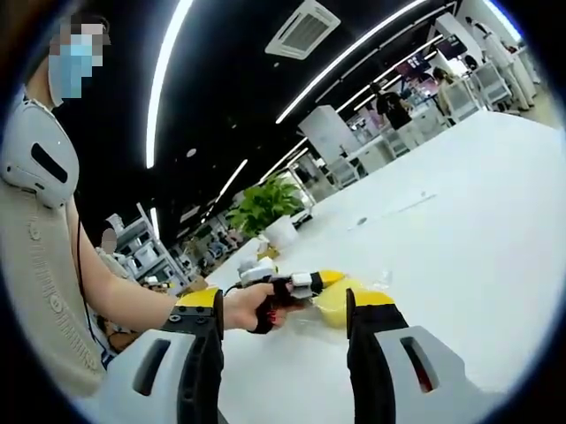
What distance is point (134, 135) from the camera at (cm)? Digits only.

177.7

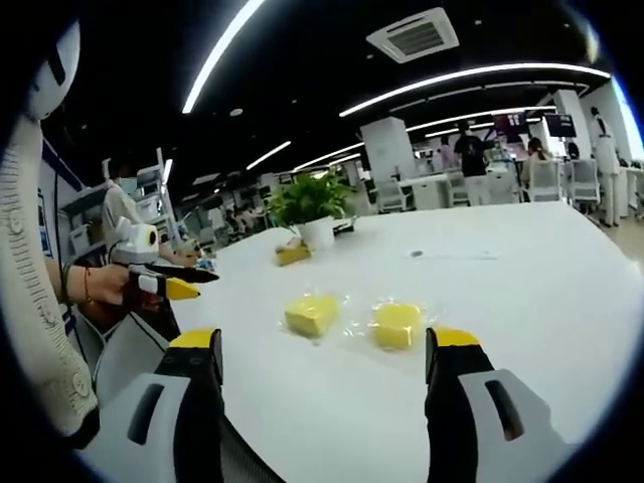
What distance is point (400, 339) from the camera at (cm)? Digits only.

27.2

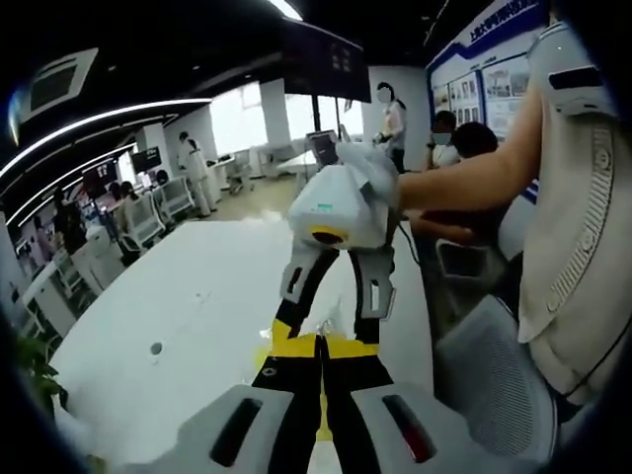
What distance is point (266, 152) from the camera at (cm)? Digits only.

462.5

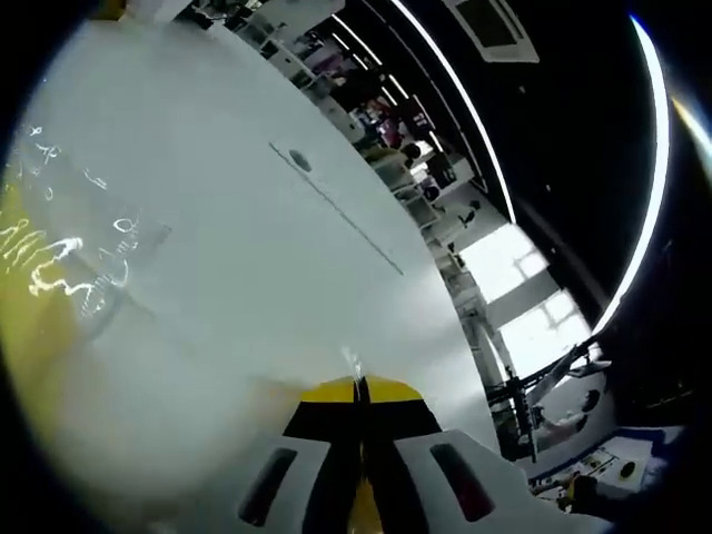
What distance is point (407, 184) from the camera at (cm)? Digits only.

250.6

